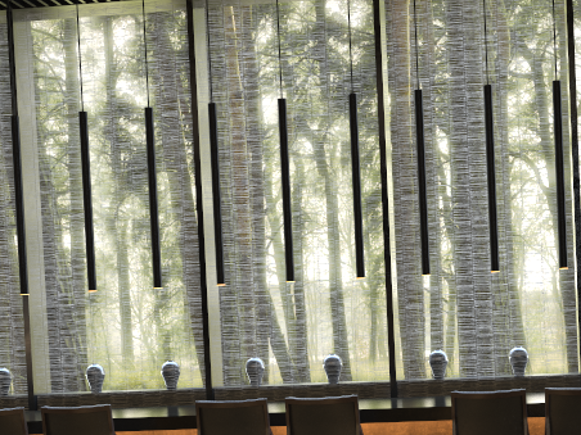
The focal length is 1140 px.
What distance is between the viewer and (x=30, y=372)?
9525mm

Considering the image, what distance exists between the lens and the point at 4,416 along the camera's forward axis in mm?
7414

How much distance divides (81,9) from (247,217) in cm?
220

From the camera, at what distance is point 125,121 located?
9591 mm

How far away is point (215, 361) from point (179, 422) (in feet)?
5.42

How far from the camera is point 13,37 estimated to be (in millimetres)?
9775

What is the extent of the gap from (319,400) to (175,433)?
1.48 m

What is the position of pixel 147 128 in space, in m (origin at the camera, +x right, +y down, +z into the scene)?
(-0.99, -0.60, 8.23)

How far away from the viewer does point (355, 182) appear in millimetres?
7890

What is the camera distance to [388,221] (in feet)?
29.6

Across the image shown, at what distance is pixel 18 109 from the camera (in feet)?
31.9

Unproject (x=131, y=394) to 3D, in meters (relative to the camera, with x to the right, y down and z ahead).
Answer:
(-1.30, 1.46, 9.40)

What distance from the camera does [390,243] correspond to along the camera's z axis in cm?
899

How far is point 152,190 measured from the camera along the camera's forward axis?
8.18 metres

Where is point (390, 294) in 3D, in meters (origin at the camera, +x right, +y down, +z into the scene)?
(0.78, 0.61, 8.96)
